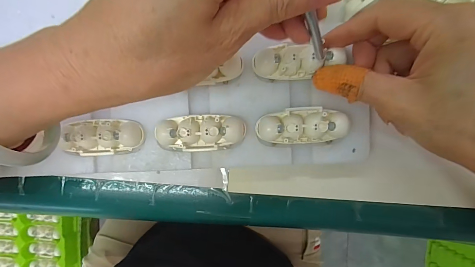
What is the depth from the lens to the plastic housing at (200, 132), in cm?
20.2
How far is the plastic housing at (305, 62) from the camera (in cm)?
19.4
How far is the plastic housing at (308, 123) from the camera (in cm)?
19.9
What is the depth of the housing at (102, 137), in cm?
20.4
